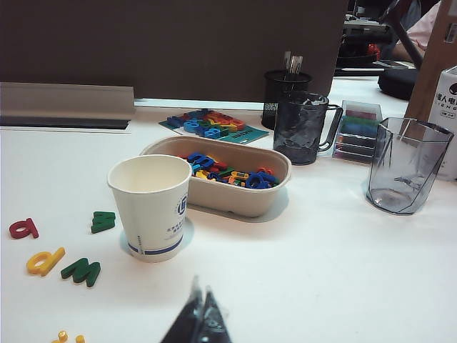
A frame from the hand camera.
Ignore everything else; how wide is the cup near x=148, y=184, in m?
0.062 m

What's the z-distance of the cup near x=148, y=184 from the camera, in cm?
33.2 cm

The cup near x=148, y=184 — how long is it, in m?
0.101 m

